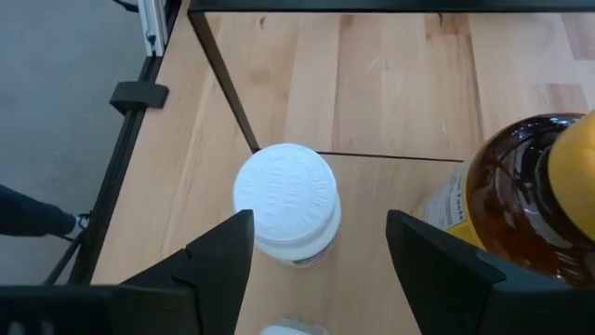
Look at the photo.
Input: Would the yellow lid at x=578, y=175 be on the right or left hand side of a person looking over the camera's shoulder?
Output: right
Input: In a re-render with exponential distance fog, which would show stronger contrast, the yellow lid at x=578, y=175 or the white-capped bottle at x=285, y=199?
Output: the yellow lid
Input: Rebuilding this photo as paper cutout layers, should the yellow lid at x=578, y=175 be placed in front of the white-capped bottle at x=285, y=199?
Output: yes
